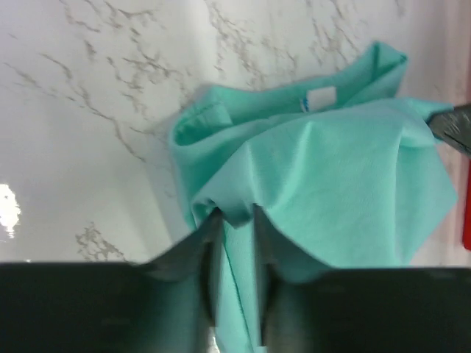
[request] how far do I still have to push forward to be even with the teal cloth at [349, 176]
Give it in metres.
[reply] 0.038 metres
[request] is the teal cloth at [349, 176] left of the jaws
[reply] no
